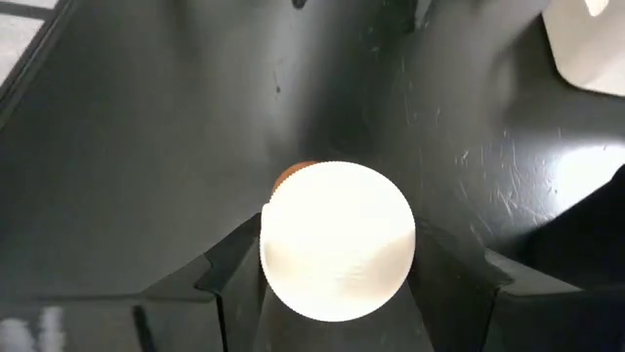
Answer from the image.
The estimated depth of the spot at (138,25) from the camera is 290mm.
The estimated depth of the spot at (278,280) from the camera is 85mm.
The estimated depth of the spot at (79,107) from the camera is 247mm.
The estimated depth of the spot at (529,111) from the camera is 298mm.
